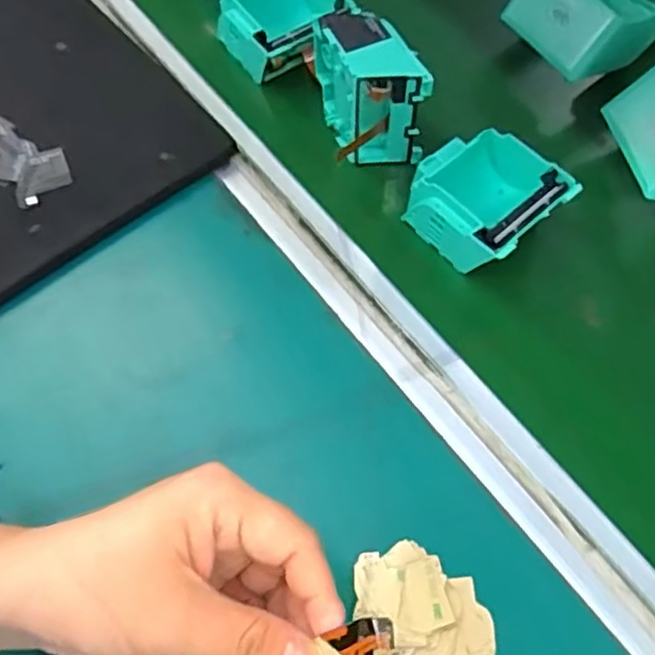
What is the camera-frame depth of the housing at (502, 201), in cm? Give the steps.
Edges: (428, 245), (535, 151)
Real size parallel to the image plane: about 8.4 cm
Size in the image = sqrt((535 - 428)^2 + (245 - 151)^2) = 142 px
Focal length: about 670 px
Distance from the camera = focal length * real size / size in the image = 670 * 8.4 / 142 = 39.6 cm
